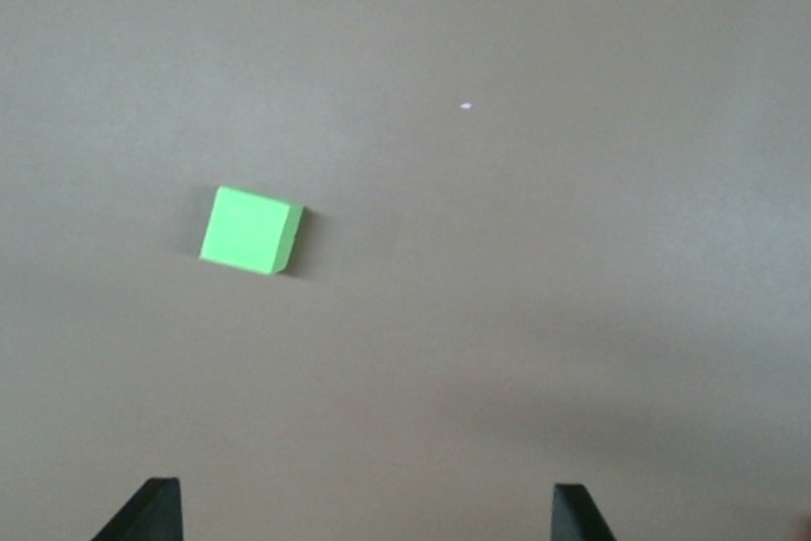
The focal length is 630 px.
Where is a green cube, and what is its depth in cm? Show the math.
Position in the image: (251, 230)
Edges: (209, 222), (291, 242)
Apparent size = sqrt((291 - 209)^2 + (242 - 222)^2) = 84 px
Actual size ≈ 6.7 cm
Distance = focal length * actual size / apparent size = 630 * 6.7 / 84 = 50.2 cm
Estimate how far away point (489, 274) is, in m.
0.562
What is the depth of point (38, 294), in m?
0.576
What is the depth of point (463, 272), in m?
0.563
